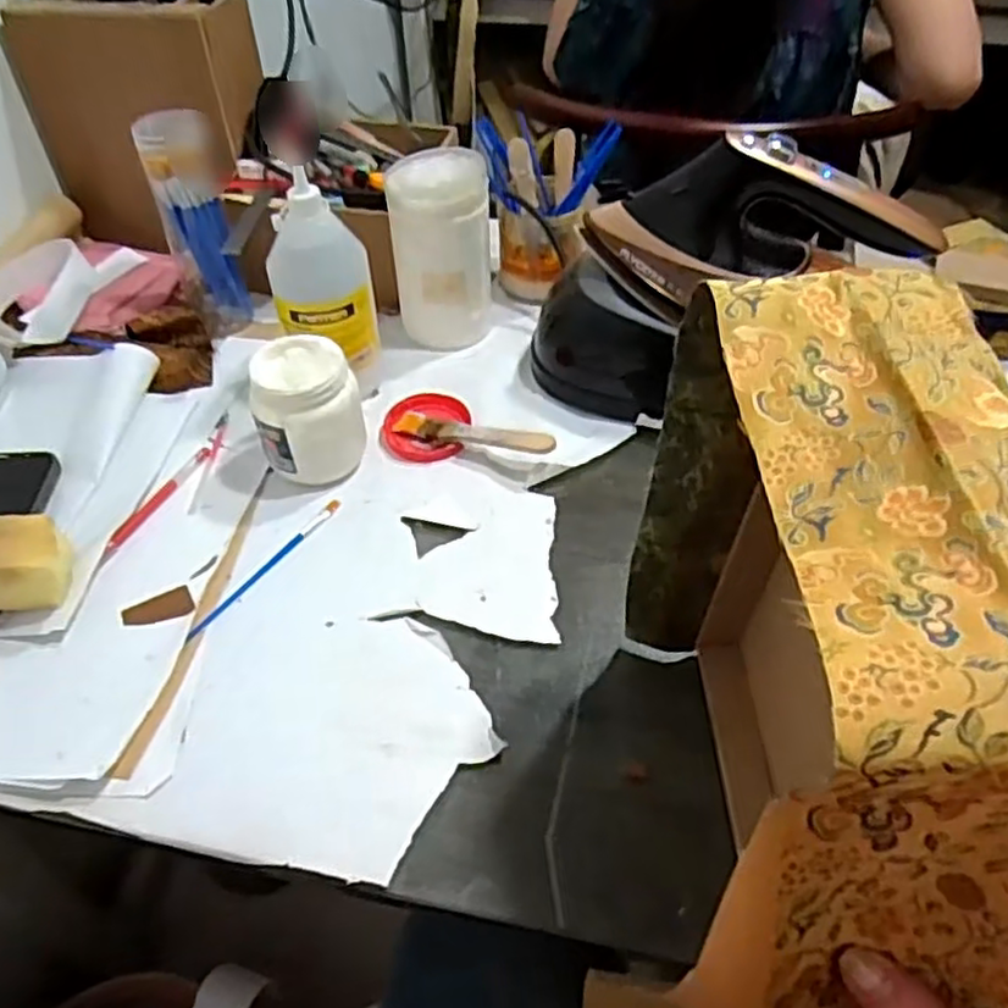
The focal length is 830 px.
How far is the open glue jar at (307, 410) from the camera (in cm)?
61.8
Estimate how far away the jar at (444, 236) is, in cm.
71.8
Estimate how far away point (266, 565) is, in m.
0.580
